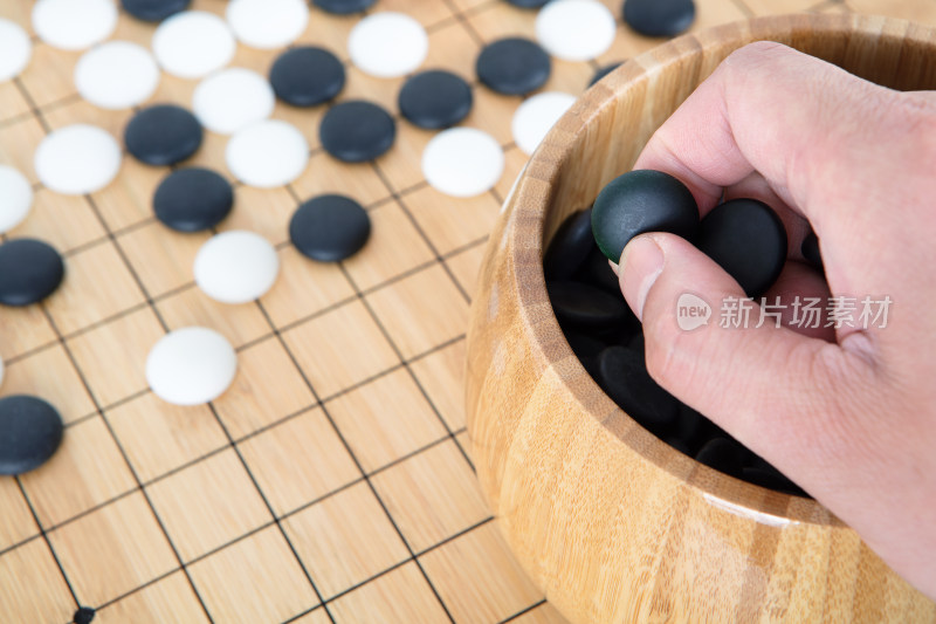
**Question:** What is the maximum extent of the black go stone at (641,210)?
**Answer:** About 20 mm

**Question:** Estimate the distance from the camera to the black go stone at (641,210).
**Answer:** About 293 mm

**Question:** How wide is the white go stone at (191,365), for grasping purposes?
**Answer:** About 23 mm

